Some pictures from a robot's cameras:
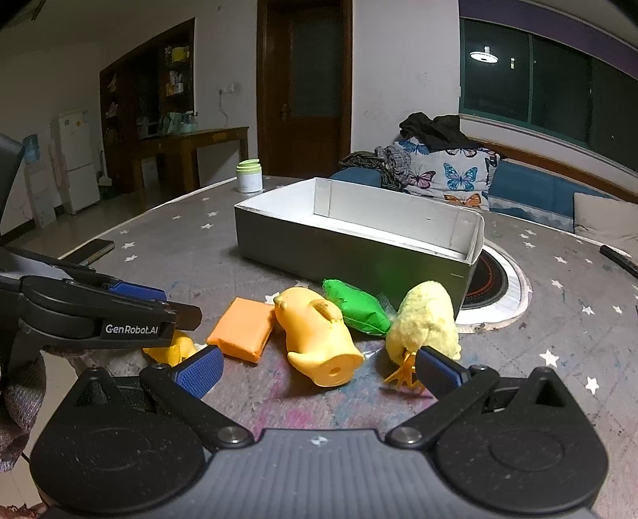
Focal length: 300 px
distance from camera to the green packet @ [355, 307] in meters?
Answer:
about 0.235 m
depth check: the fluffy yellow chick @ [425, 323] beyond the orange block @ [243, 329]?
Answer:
no
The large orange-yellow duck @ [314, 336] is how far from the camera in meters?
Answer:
about 0.194 m
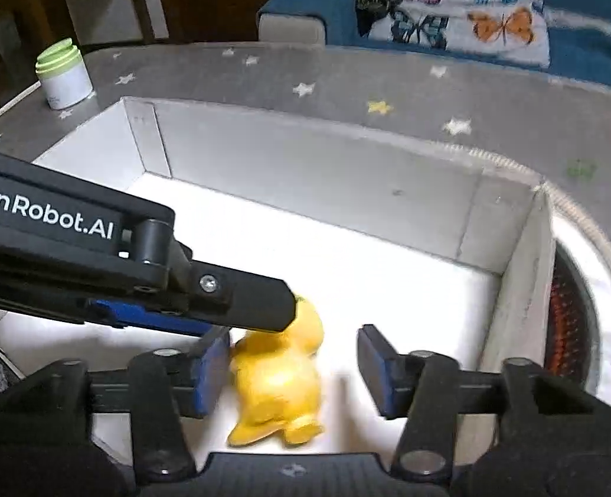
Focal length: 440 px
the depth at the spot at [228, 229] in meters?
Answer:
about 0.303 m
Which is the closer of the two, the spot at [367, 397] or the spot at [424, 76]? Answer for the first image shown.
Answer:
the spot at [367, 397]
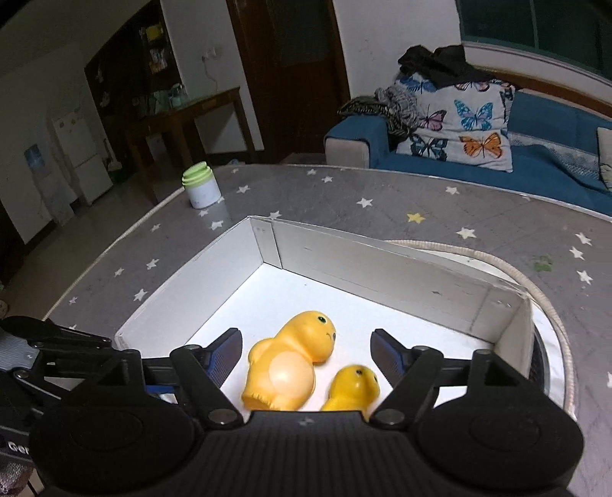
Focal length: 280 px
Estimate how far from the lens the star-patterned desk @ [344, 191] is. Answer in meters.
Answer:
about 0.410 m
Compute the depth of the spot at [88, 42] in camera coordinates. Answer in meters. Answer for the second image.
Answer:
about 2.472 m
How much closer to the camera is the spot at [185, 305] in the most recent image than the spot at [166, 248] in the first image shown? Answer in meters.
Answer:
0.146 m
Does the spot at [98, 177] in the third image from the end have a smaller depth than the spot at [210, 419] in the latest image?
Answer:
no
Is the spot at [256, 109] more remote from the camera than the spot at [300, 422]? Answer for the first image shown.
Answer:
yes
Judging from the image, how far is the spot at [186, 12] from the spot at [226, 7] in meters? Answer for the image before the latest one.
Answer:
about 0.275 m
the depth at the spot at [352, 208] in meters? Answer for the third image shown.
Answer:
about 0.370 m
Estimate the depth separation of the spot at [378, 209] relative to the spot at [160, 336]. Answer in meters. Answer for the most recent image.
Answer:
about 0.132 m
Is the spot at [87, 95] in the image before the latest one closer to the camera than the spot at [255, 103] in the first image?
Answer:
yes
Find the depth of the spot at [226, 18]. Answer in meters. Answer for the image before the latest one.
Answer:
about 2.530 m
